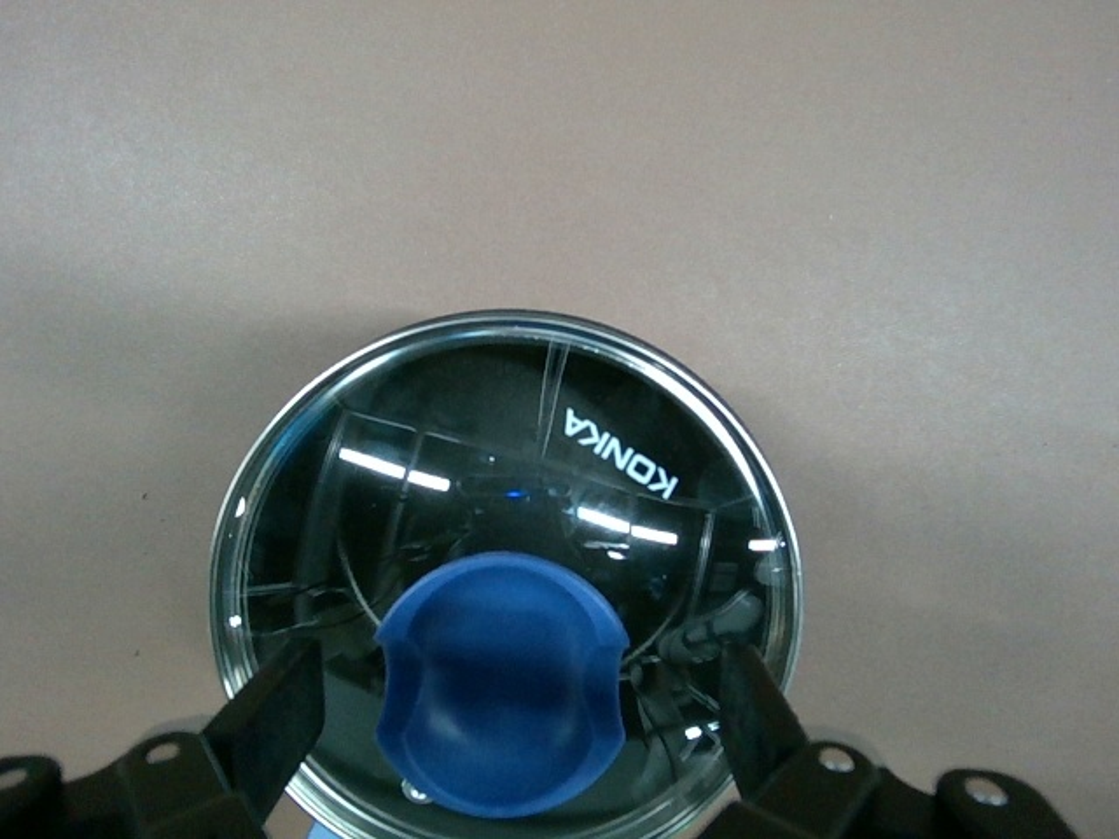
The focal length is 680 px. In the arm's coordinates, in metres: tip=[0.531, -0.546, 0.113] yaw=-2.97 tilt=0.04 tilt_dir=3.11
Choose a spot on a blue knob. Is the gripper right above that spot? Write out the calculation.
Blue knob: pixel (502, 684)
Spot straight below the gripper: (522, 683)
Gap right in the image ≈ -0.004 m
Gap up in the image ≈ 0.008 m
Image right, in the arm's axes = (cos(yaw), sin(yaw)) = (cos(-2.97), sin(-2.97)) = (-0.985, -0.171)
Image up, in the arm's axes = (-sin(yaw), cos(yaw)) = (0.171, -0.985)
Move = gap right · image right + gap up · image up = -0.004 · (-0.985, -0.171) + 0.008 · (0.171, -0.985) = (0.005, -0.007) m
Goal = tip + move = (0.531, -0.546) + (0.005, -0.007) = (0.536, -0.553) m
Distance to move = √(0.005² + (-0.007)²) = 0.009 m
Lined up (within 0.02 m)? 0.009 < 0.02, so yes
